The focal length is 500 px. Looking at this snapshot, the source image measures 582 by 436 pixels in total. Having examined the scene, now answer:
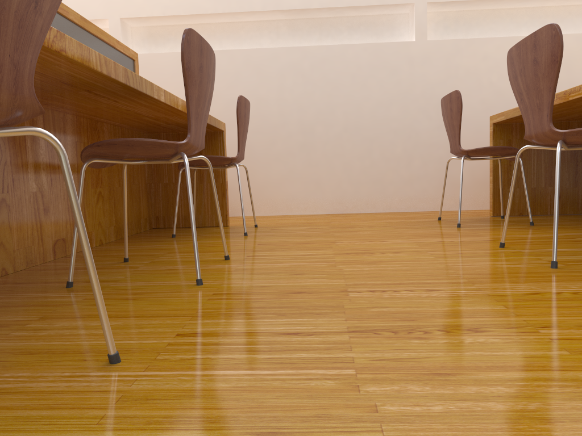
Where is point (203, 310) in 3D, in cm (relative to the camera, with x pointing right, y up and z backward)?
(-19, -20, -109)

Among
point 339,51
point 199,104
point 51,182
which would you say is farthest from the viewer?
point 339,51

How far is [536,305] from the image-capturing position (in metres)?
1.04

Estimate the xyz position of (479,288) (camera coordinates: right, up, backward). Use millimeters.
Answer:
(451, -169, -1205)

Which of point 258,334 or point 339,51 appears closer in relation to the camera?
point 258,334

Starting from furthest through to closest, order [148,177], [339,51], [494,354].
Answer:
[339,51] → [148,177] → [494,354]

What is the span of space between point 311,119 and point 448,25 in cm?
125

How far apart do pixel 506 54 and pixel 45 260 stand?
3.21m

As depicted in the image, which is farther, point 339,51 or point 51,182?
point 339,51

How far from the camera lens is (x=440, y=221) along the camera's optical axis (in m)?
2.86

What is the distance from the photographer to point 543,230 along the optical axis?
231 centimetres

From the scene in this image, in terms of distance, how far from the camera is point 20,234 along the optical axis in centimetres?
167

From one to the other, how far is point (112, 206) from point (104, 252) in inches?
17.7

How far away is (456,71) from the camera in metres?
3.56

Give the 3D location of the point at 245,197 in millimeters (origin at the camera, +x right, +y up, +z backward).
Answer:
(-333, 149, -3712)

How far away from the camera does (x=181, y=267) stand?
163cm

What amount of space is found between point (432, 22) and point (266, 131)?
1.49 metres

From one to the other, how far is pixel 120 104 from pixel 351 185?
2.15 metres

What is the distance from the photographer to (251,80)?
11.9ft

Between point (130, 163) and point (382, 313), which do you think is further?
point (130, 163)

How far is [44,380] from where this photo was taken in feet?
2.38

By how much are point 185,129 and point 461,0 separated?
2182mm

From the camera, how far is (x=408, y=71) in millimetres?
3573
